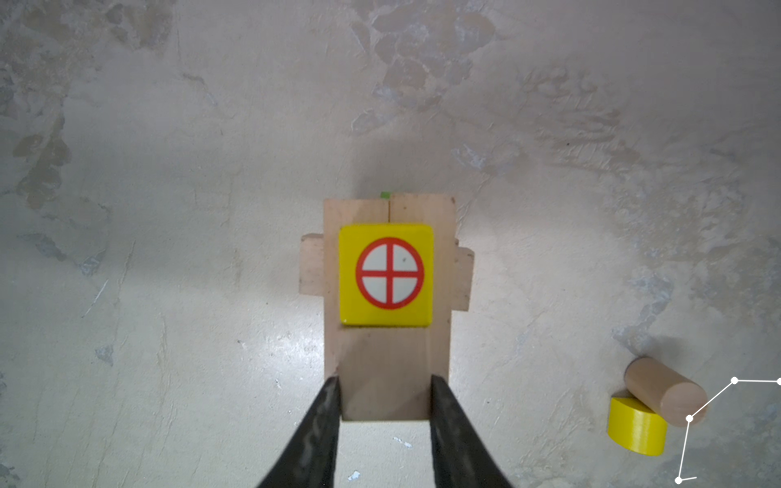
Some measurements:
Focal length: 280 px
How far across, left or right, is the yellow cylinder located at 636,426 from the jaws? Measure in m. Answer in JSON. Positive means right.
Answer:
{"right_m": 0.18}
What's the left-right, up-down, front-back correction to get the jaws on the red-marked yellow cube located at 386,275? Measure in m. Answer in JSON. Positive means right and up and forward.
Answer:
{"right_m": 0.00, "up_m": 0.04, "forward_m": 0.01}
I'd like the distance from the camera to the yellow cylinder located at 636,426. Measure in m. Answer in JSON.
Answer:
{"estimate_m": 0.20}
